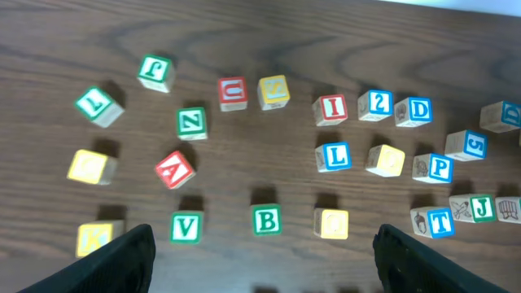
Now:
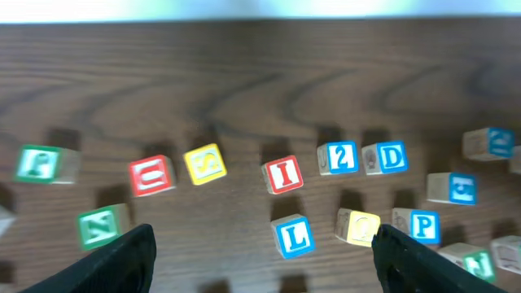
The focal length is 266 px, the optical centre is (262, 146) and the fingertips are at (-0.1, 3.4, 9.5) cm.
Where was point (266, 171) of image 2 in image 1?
[319, 104]
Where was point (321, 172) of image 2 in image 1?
[360, 116]
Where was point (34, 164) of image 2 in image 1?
[150, 69]
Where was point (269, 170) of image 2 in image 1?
[322, 102]
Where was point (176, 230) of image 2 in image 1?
[241, 141]
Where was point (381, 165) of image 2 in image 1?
[410, 114]
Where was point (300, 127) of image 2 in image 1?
[347, 80]
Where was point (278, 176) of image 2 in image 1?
[328, 107]
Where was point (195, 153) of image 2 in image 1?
[268, 80]
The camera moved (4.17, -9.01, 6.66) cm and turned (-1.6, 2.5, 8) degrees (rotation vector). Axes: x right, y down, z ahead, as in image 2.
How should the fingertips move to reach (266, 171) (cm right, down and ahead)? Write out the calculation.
Same point in image 1: (319, 104)
Lens distortion: small
Without the rotation = (319, 104) rotated by (1.6, -2.5, -8) degrees = (300, 90)
Parallax in y = 90 - 171 = -81 px
Pixels from centre = 90 - 146 = -56 px
Depth = (focal length * move down - pixels from centre * move ahead) / parallax = (266 * (-9.01) - (-56) * 6.66) / (-81) = (-2396.66 - (-372.96)) / (-81) = -2023.7 / (-81) = 25.0 cm
Right of the camera = (x - centre x) * depth / focal length = (266 - 262) * 25.0 / 266 = 0.4 cm
Down from the camera = (y - centre y) * depth / focal length = (171 - 146) * 25.0 / 266 = 2.3 cm
From the fingertips = (right, down, depth) - fingertips = (0.4, 2.3, 25.0) - (-0.1, 3.4, 9.5) = (0.5, -1.1, 15.5) cm
Would closing now pinch that exact spot? no
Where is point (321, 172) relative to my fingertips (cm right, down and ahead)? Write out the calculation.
Same point in image 1: (360, 116)
Lens distortion: small
Without the rotation = (360, 116) rotated by (1.6, -2.5, -8) degrees = (342, 97)
Parallax in y = 97 - 172 = -75 px
Pixels from centre = 97 - 146 = -49 px
Depth = (focal length * move down - pixels from centre * move ahead) / parallax = (266 * (-9.01) - (-49) * 6.66) / (-75) = (-2396.66 - (-326.34)) / (-75) = -2070.32 / (-75) = 27.6 cm
Right of the camera = (x - centre x) * depth / focal length = (321 - 262) * 27.6 / 266 = 6.1 cm
Down from the camera = (y - centre y) * depth / focal length = (172 - 146) * 27.6 / 266 = 2.7 cm
From the fingertips = (right, down, depth) - fingertips = (6.1, 2.7, 27.6) - (-0.1, 3.4, 9.5) = (6.2, -0.7, 18.1) cm
Would closing now pinch that exact spot? no
